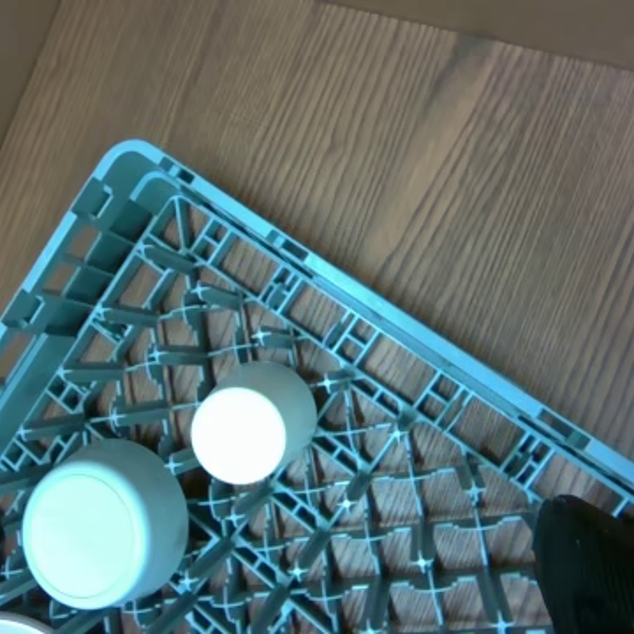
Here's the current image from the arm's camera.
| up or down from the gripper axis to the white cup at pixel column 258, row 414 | down |
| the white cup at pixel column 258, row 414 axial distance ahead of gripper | 0.204 meters |
